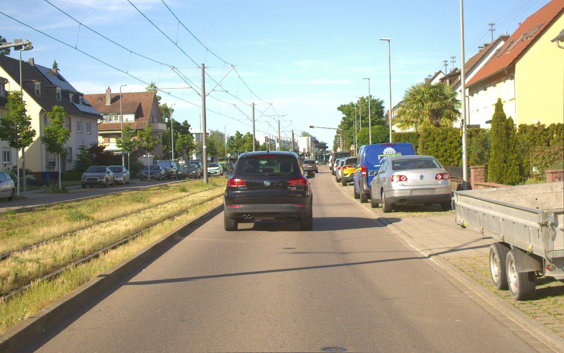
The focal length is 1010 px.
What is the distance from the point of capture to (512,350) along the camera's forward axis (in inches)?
317

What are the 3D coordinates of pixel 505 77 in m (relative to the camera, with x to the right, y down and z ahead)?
(13.43, -5.62, 59.83)

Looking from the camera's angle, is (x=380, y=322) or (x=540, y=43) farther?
(x=540, y=43)

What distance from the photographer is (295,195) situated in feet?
64.8

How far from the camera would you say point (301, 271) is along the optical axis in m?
13.5

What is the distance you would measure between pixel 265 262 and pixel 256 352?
676cm

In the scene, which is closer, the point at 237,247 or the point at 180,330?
the point at 180,330

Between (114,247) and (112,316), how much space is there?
7992 mm

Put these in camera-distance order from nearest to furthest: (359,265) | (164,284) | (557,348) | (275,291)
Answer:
(557,348)
(275,291)
(164,284)
(359,265)

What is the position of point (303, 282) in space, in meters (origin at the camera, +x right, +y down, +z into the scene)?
(0.29, 1.34, 12.37)

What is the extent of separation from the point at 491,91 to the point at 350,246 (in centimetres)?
4994

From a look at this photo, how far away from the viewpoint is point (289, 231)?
20791 mm

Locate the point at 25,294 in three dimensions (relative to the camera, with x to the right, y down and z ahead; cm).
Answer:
(-253, 120, 1003)

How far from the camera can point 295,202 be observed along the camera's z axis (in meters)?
19.8

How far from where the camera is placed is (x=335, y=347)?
815cm

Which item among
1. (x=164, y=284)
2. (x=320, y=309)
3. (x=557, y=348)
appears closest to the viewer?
(x=557, y=348)

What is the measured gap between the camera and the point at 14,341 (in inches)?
308

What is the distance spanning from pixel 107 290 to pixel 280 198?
8633mm

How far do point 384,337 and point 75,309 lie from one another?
3128mm

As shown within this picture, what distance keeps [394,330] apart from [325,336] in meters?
0.68

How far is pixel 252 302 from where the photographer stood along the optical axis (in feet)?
35.3

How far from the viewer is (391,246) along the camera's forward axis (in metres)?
17.2

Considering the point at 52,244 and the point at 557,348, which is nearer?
the point at 557,348
